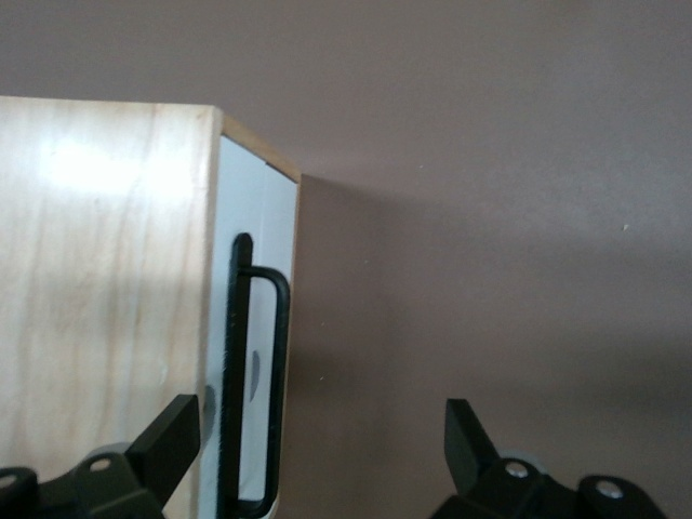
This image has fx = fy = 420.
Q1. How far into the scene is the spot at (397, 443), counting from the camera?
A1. 420 mm

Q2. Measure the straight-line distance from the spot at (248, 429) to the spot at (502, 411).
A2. 252 mm

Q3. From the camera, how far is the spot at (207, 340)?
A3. 225 mm

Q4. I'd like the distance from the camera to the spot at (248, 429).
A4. 282 mm

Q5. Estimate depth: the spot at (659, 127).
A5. 382 mm

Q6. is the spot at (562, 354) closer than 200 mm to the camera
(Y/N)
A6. N

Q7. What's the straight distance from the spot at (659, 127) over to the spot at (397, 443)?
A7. 389 mm

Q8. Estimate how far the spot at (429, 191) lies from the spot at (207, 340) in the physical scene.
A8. 265 mm

